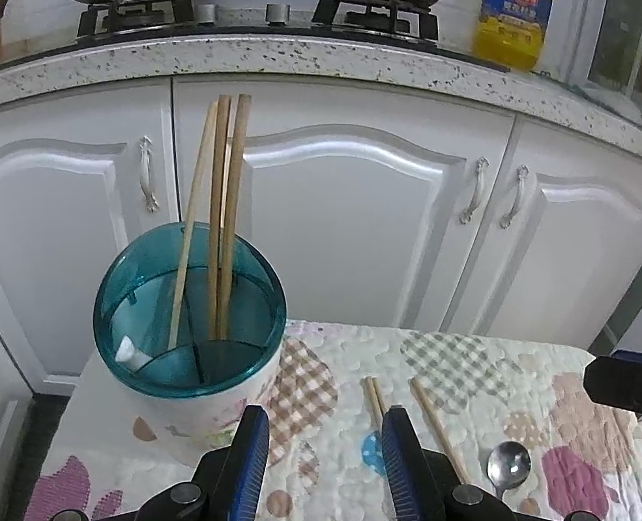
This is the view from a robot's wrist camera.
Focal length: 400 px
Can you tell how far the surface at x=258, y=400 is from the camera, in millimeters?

The camera is 232 millimeters from the surface at x=258, y=400.

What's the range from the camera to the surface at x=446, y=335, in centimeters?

That's 40 centimeters.

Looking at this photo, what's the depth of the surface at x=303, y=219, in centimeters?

Its depth is about 56 centimeters.

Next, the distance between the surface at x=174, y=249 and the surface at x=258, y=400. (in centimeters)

Roughly 12 centimeters.

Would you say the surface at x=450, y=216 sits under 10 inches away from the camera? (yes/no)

no

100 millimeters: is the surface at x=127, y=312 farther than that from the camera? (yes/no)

yes

